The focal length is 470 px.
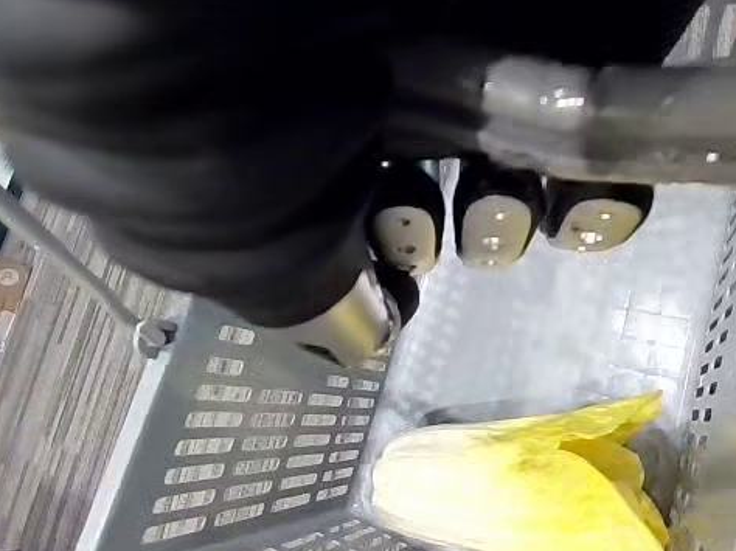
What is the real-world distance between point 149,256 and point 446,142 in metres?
0.045

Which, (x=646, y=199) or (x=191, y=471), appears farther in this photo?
(x=191, y=471)

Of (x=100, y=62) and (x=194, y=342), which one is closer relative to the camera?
(x=100, y=62)

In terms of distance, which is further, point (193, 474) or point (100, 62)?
point (193, 474)

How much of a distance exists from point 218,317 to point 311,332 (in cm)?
17.5

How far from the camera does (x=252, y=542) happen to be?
0.895ft

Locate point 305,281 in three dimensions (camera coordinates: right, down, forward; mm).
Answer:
(-10, 1, 73)

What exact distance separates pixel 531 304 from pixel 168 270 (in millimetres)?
320

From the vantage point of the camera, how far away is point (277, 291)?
0.074 metres

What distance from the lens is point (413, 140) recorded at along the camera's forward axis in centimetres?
7.0

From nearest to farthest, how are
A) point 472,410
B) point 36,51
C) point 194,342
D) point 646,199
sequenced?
point 36,51, point 646,199, point 194,342, point 472,410

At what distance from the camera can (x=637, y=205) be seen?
0.274 ft

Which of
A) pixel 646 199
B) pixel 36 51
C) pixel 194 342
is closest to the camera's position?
pixel 36 51

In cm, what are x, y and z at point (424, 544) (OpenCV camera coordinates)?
(3.8, 17.8, 30.6)

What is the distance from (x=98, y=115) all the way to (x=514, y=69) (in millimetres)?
48

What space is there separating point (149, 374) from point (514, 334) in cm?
24.6

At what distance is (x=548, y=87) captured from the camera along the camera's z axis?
5.9 centimetres

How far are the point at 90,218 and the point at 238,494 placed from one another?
0.251 m

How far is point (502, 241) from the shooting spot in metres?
0.097

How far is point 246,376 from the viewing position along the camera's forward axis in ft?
0.908

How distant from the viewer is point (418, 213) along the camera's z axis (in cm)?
9.2

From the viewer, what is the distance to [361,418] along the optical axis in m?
0.358

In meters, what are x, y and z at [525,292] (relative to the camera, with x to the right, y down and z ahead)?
(0.122, 0.013, 0.354)
